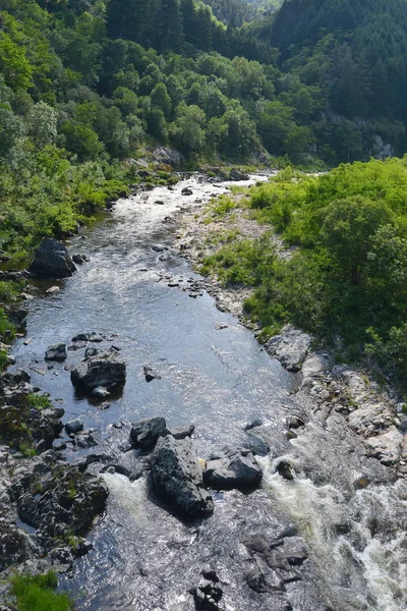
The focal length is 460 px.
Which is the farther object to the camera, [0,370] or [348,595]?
[0,370]

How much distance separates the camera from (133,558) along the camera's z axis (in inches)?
597

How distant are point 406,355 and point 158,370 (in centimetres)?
1376

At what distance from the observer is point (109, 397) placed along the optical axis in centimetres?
2373

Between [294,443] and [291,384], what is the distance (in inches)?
208

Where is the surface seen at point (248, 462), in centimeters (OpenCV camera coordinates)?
(187, 650, 1916)

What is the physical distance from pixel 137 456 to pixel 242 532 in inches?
220

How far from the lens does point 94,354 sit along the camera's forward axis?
26.2m

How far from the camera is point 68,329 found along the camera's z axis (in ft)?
98.3

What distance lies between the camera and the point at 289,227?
149 ft

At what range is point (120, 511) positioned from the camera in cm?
1700

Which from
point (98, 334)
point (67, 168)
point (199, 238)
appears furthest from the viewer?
point (67, 168)

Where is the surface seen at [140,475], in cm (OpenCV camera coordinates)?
(-254, 689, 1883)

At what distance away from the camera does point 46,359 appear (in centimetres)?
2636

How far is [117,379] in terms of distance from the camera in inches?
974

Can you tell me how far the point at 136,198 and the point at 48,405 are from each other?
169 ft

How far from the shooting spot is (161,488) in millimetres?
17797

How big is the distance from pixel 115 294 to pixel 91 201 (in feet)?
88.3

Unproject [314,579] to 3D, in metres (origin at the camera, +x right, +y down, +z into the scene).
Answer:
(3.58, 8.82, 14.89)

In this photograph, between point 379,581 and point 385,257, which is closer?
point 379,581

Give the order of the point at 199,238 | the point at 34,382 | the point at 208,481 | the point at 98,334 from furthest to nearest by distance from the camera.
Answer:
the point at 199,238 → the point at 98,334 → the point at 34,382 → the point at 208,481

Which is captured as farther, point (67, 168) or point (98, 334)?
point (67, 168)

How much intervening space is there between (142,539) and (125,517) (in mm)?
1168
